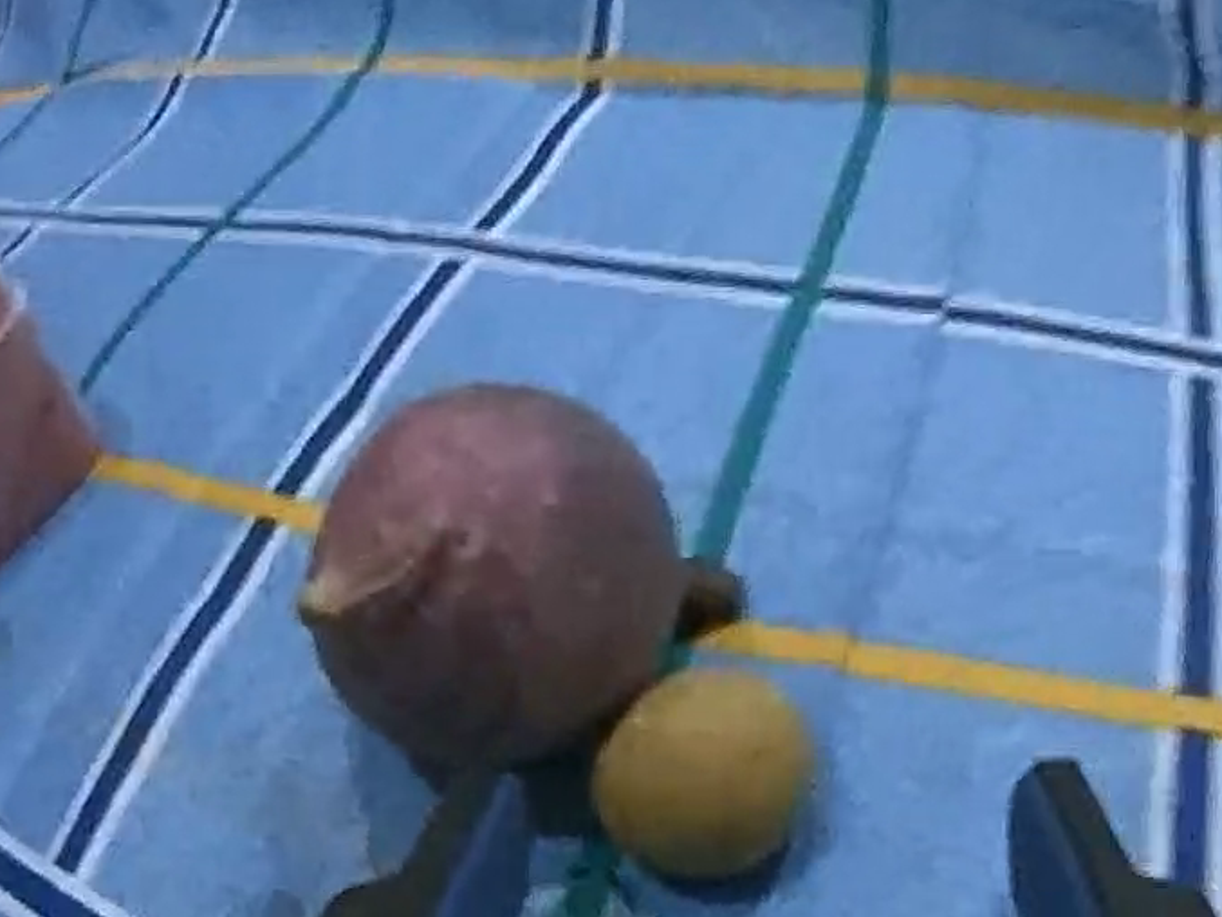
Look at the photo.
To bring the small yellow-brown fruit at pixel [699, 775] to the purple fruit at pixel [488, 567], should the robot move it toward the left or the right side of the image?
A) right
B) left
B)
Relative to where the small yellow-brown fruit at pixel [699, 775] is in the frame, is the purple fruit at pixel [488, 567] up or down?
A) down
B) up
B)
Quick check: is the small yellow-brown fruit at pixel [699, 775] more than 1.5 centimetres wide?
A) Yes
B) No
A)
